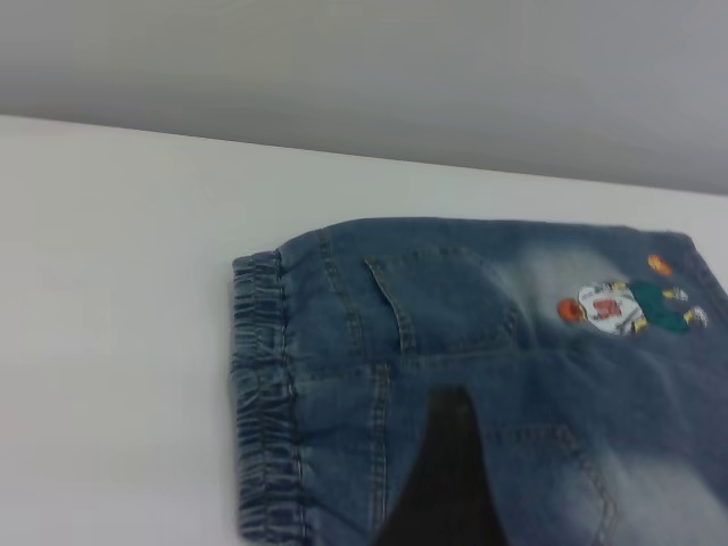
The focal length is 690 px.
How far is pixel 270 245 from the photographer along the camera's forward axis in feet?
2.133

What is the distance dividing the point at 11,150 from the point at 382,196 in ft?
1.176

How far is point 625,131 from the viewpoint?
871mm

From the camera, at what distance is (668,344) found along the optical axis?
628mm

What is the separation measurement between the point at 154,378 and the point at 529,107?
1.753 feet

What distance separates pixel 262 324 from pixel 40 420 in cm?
17.1

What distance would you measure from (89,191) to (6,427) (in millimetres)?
245

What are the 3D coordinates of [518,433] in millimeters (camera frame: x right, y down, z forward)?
(108, 113, 515)

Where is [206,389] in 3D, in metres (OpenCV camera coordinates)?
(-0.127, 0.084, 0.537)

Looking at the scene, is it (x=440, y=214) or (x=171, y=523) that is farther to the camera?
(x=440, y=214)

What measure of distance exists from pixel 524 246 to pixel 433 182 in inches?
5.33

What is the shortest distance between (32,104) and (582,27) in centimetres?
58.4

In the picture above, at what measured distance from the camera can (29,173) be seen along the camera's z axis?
649 mm

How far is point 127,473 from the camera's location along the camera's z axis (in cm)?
48.3

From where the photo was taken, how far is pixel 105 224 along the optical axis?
0.626 metres

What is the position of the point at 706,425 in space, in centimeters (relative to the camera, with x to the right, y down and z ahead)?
(26.7, 11.6, 56.1)

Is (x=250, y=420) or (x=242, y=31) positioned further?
(x=242, y=31)

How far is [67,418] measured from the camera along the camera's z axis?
0.501m

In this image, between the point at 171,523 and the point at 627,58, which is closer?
the point at 171,523

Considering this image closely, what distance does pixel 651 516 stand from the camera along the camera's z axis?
500 mm

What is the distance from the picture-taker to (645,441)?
1.744 ft
